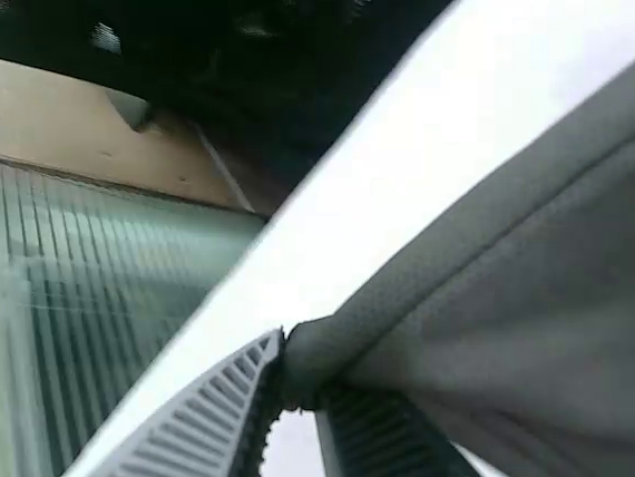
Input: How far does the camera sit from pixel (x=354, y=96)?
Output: 24.2 inches
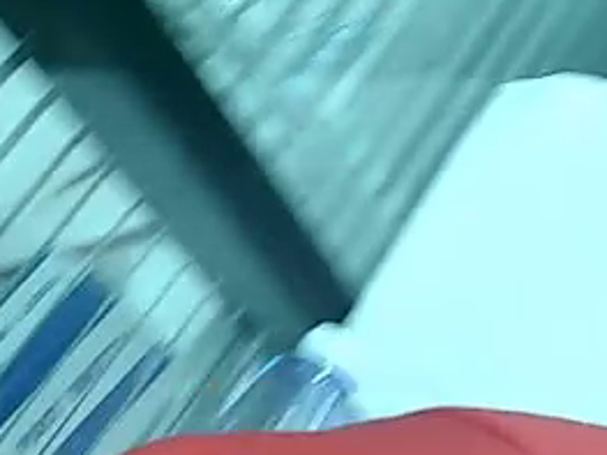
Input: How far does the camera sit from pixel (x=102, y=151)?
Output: 19.4 inches
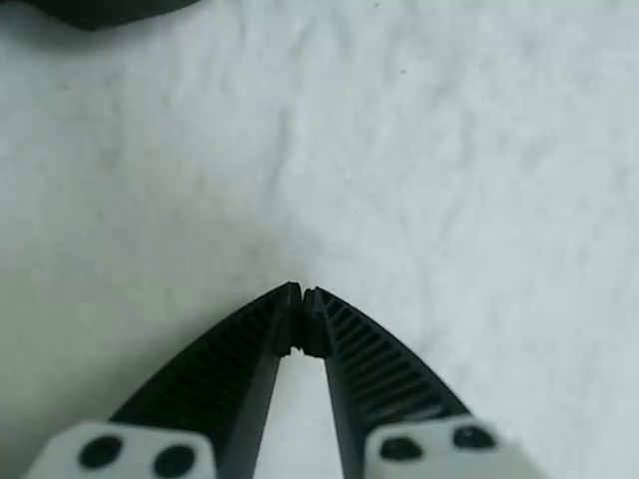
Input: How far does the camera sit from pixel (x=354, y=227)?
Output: 5.4 inches
